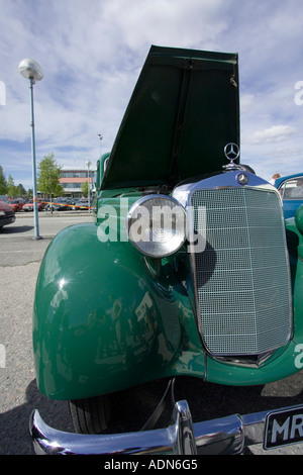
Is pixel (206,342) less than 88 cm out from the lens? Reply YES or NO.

NO

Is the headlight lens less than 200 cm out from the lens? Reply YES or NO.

YES

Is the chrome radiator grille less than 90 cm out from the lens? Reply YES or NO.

NO

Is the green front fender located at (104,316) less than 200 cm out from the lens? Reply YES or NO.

YES

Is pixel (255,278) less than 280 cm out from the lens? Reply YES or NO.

YES

